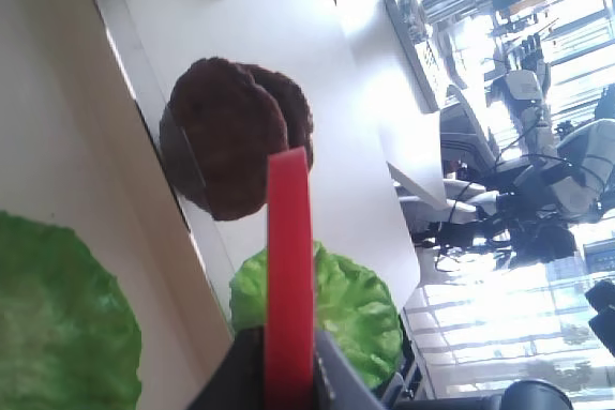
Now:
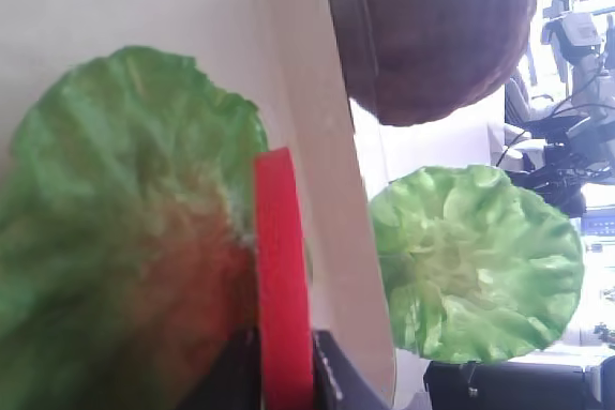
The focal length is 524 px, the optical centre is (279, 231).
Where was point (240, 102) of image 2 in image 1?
[56, 230]
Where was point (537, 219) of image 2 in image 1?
[353, 276]
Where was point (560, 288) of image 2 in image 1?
[383, 327]
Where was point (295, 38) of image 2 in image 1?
[131, 169]
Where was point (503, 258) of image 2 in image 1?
[338, 309]
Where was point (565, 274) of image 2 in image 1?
[384, 316]
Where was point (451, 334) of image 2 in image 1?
hidden
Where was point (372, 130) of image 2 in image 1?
[208, 226]
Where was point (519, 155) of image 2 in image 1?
[472, 208]
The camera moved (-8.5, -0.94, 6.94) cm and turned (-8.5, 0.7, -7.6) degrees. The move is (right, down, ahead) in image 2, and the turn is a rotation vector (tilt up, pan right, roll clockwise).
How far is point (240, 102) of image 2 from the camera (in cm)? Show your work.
Same point in image 1: (56, 230)
Lens distortion: small
Corrected for the turn = (56, 230) rotated by (8.5, -0.7, 7.6) degrees = (52, 121)
Parallax in x = 52 - 240 = -188 px
Pixels from centre = 52 - 279 = -227 px
Depth = (focal length * move right - pixels from centre * move ahead) / parallax = (524 * (-8.5) - (-227) * 6.94) / (-188) = (-4454 - (-1575.38)) / (-188) = -2878.62 / (-188) = 15.3 cm
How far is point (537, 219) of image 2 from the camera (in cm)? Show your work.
Same point in image 1: (353, 276)
Lens distortion: small
Corrected for the turn = (353, 276) rotated by (8.5, -0.7, 7.6) degrees = (345, 207)
Parallax in x = 345 - 537 = -192 px
Pixels from centre = 345 - 279 = 66 px
Depth = (focal length * move right - pixels from centre * move ahead) / parallax = (524 * (-8.5) - 66 * 6.94) / (-192) = (-4454 - 458.04) / (-192) = -4912.04 / (-192) = 25.6 cm
